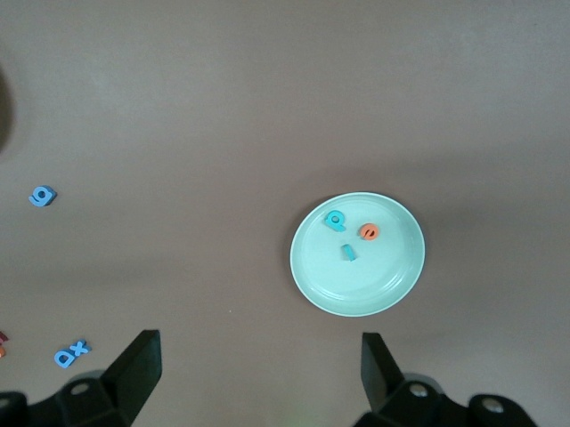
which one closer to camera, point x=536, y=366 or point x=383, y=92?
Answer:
Point x=383, y=92.
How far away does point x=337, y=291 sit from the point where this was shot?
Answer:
54.2 cm.
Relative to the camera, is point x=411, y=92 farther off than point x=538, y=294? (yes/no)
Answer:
No.
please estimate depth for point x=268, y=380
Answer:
59.9 cm.
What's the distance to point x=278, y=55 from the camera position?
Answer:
45.0 cm.
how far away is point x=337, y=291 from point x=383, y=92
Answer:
30.2 cm.
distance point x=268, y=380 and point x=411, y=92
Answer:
51.6 cm.
